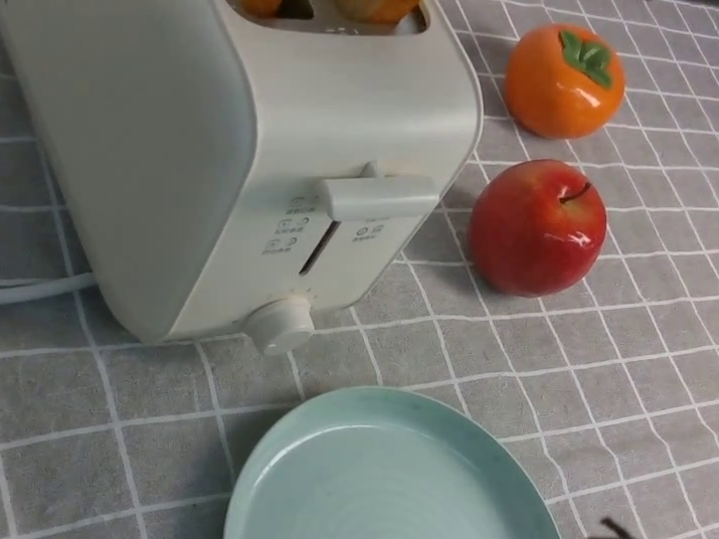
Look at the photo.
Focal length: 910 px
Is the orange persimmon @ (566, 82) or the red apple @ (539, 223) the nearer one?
red apple
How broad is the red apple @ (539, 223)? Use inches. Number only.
3.1
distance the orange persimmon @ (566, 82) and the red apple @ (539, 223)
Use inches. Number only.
6.0
